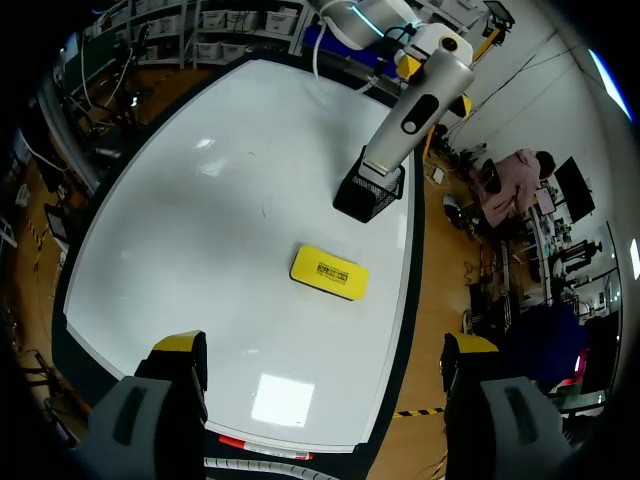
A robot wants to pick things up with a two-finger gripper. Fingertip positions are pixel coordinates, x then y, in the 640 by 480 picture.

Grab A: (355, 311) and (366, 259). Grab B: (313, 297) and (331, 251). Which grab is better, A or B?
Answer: B

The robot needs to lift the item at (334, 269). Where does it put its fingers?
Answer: [[321, 299], [336, 254]]

